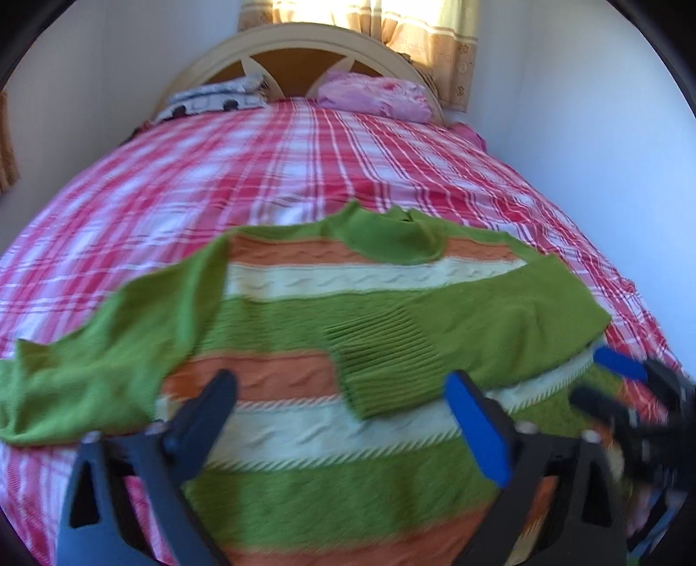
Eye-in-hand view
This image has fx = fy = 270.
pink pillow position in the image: (374,96)
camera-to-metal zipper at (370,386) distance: not in this picture
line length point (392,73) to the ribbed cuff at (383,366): 1.72 m
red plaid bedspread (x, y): (305,174)
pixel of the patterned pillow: (213,100)
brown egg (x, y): not in this picture
